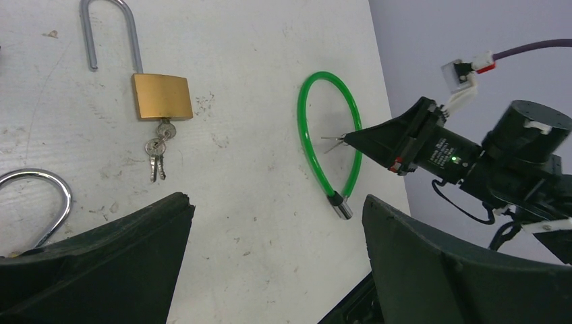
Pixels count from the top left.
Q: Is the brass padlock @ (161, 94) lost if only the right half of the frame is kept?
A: Yes.
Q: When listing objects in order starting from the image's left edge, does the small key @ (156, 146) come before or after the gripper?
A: Before.
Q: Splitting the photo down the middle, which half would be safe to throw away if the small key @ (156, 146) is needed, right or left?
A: Right.
